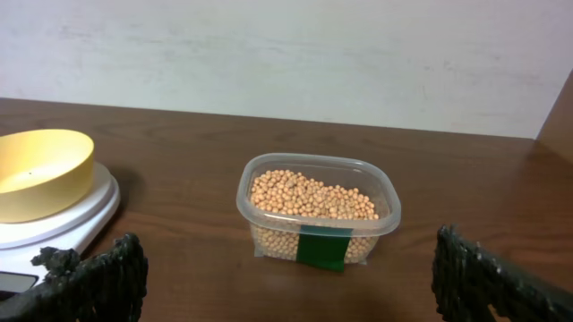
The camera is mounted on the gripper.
1. To blur out the part of the white scale at pixel (64, 231) for privacy, which half of the image can stay sharp, left or right?
right
2. If this image were displayed normally, would the pale yellow bowl at pixel (47, 156) show up on the left or right half?
left
